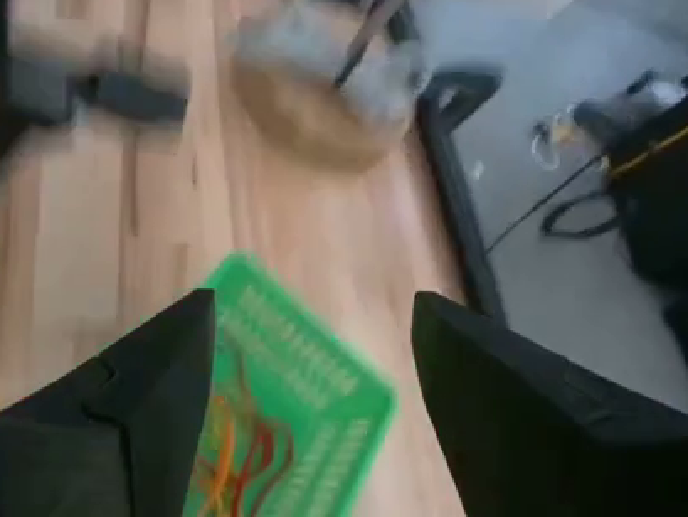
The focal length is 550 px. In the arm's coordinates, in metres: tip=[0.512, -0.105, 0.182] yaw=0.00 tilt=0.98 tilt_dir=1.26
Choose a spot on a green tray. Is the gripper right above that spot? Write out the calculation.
Green tray: pixel (317, 401)
Where the gripper would land: (123, 449)
Error right in the image ≈ 0.098 m
Error up in the image ≈ 0.030 m
Image right, in the arm's axes = (cos(yaw), sin(yaw)) = (cos(0.00), sin(0.00)) = (1.000, 0.000)
Image up, in the arm's axes = (-sin(yaw), cos(yaw)) = (0.000, 1.000)
Move = error right · image right + error up · image up = 0.098 · (1.000, 0.000) + 0.030 · (0.000, 1.000) = (0.098, 0.030) m
Goal = tip + move = (0.512, -0.105) + (0.098, 0.030) = (0.610, -0.075) m
Length of the move = √(0.098² + 0.030²) = 0.102 m
Lined up (within 0.02 m)? 0.102 ≥ 0.02, so no
